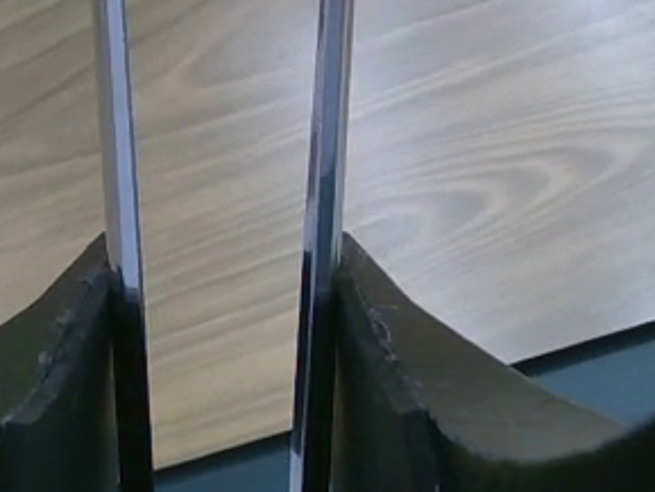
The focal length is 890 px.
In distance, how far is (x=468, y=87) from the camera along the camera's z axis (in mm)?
277

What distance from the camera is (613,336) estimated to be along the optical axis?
1.078 feet

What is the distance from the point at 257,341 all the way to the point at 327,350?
7.54 inches

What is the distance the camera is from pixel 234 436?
339mm

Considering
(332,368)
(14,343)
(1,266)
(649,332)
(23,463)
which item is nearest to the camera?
(23,463)

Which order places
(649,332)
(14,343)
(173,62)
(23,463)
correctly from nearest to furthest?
(23,463), (14,343), (173,62), (649,332)

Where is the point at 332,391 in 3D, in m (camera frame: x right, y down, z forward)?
(0.000, 0.021, 0.134)

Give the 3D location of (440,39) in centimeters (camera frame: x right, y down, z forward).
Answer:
(3.4, -6.3, 26.8)

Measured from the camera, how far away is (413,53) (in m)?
0.27

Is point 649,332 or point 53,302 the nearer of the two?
point 53,302

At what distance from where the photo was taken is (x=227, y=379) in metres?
0.33

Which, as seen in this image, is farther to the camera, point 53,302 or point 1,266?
point 1,266

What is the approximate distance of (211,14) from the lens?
0.26 meters

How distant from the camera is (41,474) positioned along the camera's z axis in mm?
80

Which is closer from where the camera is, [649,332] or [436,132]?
[436,132]

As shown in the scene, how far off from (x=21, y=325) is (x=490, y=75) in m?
0.20

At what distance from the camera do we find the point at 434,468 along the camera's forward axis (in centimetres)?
6.7

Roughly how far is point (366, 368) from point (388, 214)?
0.20 metres

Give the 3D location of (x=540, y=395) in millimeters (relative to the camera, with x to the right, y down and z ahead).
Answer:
(19, 14, 86)

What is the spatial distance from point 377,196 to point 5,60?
0.413ft

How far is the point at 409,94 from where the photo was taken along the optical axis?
276 mm

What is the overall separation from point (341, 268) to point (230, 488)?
0.800ft

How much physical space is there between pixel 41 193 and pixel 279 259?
0.08m
